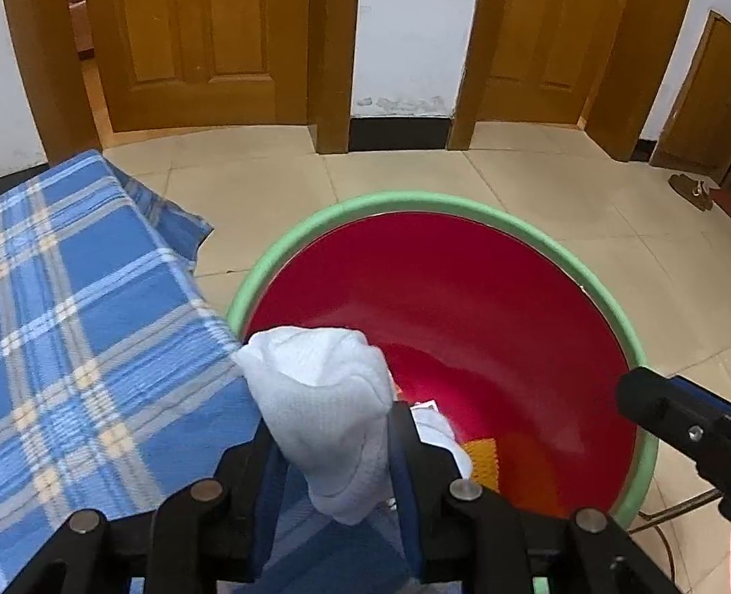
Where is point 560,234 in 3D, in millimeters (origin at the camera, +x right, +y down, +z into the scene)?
(592, -190, 1155)

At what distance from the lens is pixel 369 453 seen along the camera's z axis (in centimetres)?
9.6

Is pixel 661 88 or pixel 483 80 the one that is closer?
pixel 483 80

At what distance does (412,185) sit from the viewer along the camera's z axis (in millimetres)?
1222

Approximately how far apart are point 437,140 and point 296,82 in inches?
20.44

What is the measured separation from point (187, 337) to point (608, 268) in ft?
4.00

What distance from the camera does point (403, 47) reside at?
3.495 feet

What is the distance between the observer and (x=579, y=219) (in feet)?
4.01

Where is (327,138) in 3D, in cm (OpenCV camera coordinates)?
(-11.8, -50.5, 125.5)

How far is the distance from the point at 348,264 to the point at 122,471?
19.4 centimetres

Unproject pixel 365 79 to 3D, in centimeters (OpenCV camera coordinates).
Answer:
(0.5, -64.8, 112.2)

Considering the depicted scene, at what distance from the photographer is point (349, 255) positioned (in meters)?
0.28

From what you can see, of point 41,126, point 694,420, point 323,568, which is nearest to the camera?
point 694,420

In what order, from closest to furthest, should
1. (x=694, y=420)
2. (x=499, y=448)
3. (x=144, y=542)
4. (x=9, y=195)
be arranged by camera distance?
(x=144, y=542), (x=694, y=420), (x=9, y=195), (x=499, y=448)

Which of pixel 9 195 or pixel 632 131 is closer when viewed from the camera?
pixel 9 195

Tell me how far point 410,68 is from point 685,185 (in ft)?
4.70

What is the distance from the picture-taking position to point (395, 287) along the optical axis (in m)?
0.32

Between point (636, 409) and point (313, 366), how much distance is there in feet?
0.37

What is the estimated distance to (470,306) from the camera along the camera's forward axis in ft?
1.08

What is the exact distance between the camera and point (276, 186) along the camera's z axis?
3.811 ft

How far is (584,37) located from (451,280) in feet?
5.78

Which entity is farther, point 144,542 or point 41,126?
point 41,126

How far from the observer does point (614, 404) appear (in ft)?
0.70
